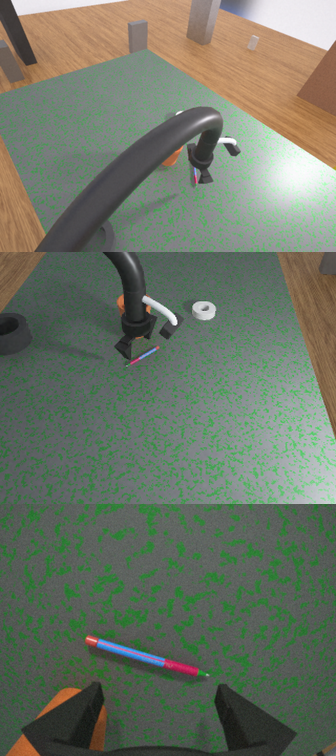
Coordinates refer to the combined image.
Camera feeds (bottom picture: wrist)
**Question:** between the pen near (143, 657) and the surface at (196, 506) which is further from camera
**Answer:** the pen near (143, 657)

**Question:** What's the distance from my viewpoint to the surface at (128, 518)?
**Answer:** 10.3 centimetres

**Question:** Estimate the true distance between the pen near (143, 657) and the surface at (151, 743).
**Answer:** 13.5 centimetres

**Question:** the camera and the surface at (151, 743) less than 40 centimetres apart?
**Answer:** yes

